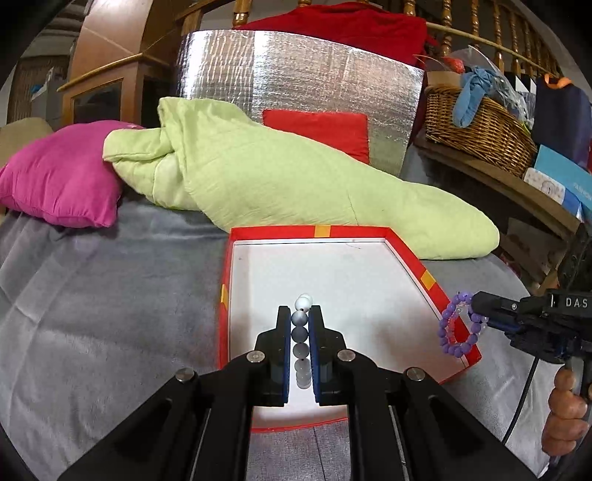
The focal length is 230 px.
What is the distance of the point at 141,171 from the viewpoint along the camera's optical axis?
0.29m

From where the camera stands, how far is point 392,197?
364 millimetres

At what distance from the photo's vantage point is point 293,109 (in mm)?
757

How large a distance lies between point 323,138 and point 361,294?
67.6 cm

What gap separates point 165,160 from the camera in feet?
0.96

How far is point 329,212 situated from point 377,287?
0.14 m

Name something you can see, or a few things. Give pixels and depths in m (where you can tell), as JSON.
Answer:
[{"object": "shallow red cardboard box", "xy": [426, 276], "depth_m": 0.282}, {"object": "white-grey beaded bracelet", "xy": [300, 335]}]

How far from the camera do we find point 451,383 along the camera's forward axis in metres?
0.18

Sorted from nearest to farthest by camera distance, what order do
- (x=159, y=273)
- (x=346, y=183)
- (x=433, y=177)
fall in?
(x=159, y=273) < (x=346, y=183) < (x=433, y=177)

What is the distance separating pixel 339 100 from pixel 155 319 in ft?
3.03

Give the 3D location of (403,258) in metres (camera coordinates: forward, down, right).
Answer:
(0.334, 0.008, 0.171)

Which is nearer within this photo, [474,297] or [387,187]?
[474,297]

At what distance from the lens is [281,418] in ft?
0.50

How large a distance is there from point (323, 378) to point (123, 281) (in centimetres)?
30.3

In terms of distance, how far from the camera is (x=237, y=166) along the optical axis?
297mm

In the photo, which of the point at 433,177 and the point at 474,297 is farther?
the point at 433,177

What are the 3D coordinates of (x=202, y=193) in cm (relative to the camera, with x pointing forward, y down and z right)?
(29.4, -8.6, -13.1)

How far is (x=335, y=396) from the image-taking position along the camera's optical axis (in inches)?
2.68
